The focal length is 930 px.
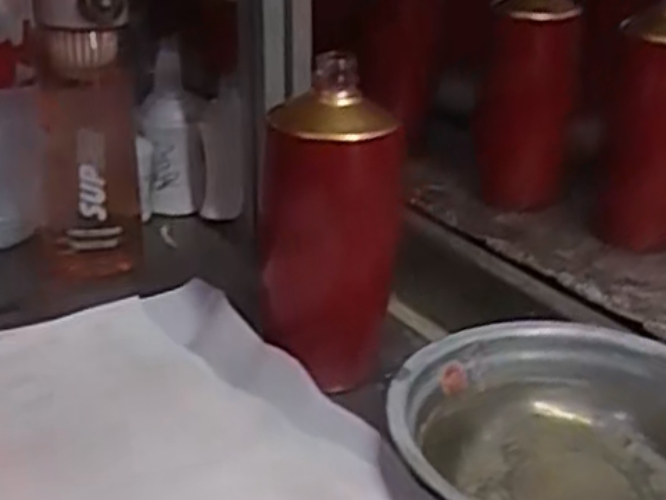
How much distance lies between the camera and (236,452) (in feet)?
1.667

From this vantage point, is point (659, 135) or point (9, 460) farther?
point (659, 135)

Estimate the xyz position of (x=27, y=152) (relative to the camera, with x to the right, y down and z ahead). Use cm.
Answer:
(-23.1, -7.4, 71.0)

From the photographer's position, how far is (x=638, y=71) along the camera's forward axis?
2.469 feet

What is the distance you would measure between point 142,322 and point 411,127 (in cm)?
47.3

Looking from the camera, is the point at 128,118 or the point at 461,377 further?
the point at 128,118

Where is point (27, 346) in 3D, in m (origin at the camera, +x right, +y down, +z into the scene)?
(-0.187, 0.059, 0.579)

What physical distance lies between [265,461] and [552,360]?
18.3 centimetres

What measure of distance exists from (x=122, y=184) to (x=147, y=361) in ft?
0.998

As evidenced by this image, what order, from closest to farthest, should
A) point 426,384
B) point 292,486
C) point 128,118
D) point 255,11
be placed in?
1. point 292,486
2. point 426,384
3. point 128,118
4. point 255,11

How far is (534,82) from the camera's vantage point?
2.666 feet

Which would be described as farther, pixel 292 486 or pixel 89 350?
pixel 89 350

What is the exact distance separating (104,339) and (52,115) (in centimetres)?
20.5

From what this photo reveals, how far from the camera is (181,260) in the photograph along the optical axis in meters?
0.707

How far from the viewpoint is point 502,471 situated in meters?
0.506

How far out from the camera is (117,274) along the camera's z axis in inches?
27.74

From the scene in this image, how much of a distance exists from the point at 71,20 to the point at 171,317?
19.9 centimetres

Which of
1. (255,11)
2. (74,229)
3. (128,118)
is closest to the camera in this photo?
(74,229)

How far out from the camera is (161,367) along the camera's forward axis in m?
0.576

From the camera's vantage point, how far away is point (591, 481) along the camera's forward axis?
19.85 inches

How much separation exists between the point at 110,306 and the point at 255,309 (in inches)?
3.71

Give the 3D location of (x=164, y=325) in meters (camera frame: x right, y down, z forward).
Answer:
(-0.110, 0.049, 0.615)

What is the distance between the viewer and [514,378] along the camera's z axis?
0.560 m
